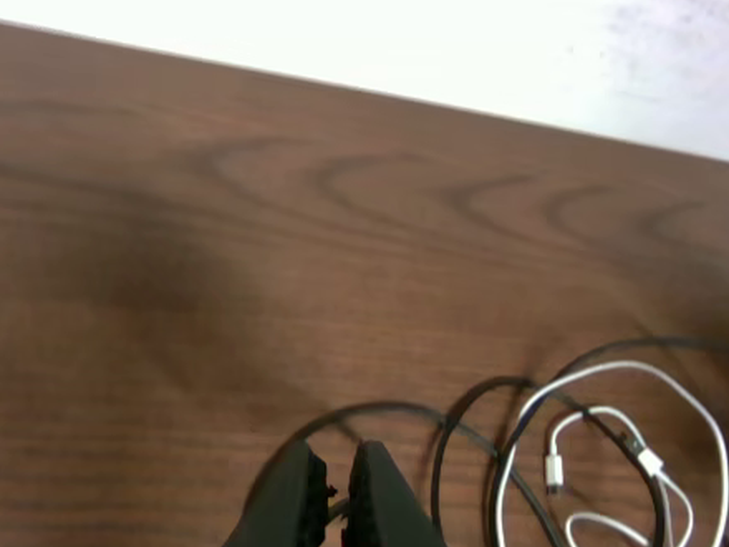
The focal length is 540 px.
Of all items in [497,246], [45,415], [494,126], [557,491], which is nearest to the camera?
[45,415]

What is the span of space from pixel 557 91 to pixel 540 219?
0.406 ft

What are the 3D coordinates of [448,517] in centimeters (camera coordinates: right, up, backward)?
(4.7, -13.9, -30.6)

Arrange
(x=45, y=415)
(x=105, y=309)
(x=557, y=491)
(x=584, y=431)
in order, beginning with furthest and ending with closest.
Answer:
(x=584, y=431) > (x=557, y=491) > (x=105, y=309) > (x=45, y=415)

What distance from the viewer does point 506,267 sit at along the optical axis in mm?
414

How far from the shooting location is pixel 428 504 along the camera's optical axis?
0.305m

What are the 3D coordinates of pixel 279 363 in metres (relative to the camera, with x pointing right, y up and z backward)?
(-0.050, -0.053, -0.313)

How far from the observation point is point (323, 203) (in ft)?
1.252

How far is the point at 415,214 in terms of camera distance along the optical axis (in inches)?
16.01

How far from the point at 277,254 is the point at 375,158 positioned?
0.405ft

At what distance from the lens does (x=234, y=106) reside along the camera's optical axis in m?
0.394

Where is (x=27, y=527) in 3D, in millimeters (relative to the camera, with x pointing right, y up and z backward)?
(-153, -116, -233)

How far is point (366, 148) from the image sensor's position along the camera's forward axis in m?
0.421

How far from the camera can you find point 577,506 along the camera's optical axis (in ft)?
1.113

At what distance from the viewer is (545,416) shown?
0.362 metres

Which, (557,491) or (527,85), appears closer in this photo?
(557,491)

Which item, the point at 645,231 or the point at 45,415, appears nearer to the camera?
the point at 45,415

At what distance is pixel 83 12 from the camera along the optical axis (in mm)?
361

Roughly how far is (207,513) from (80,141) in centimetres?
24.0

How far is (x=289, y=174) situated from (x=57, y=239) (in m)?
0.156

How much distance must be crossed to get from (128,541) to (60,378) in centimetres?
8.8

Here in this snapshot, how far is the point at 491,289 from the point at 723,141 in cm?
36.8

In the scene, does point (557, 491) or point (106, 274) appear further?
point (557, 491)
